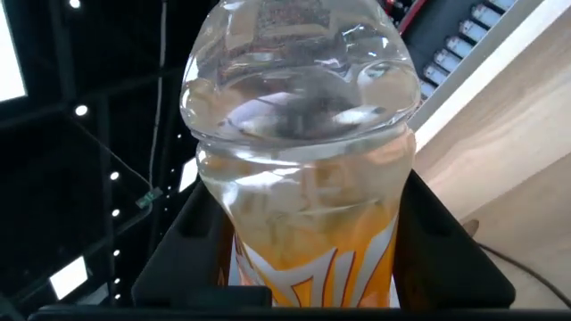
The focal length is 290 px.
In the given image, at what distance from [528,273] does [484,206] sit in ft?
0.596

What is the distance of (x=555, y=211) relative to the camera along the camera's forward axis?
33.8cm

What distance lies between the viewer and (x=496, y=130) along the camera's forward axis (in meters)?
0.427

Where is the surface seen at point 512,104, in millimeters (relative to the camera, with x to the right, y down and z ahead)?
(315, -79, 402)

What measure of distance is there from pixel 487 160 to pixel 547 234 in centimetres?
15.2

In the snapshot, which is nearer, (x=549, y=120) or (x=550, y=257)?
(x=550, y=257)

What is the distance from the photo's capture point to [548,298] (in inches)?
10.80

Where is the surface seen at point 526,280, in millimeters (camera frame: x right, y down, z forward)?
(255, 125, 308)

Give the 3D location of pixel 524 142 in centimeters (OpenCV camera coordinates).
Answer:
(34.1, -2.8, 41.5)

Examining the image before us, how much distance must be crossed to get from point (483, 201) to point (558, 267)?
20.5 centimetres

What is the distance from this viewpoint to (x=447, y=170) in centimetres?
49.6

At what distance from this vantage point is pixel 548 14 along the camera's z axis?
0.288 metres

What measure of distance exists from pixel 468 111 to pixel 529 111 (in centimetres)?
7.0

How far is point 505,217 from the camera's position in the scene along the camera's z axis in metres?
0.408

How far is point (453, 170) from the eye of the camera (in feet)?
1.605

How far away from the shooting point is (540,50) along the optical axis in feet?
1.173

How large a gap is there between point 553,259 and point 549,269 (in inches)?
0.47

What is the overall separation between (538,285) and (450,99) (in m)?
0.225

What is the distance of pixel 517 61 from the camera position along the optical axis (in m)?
0.373

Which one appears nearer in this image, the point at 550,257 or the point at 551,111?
the point at 550,257
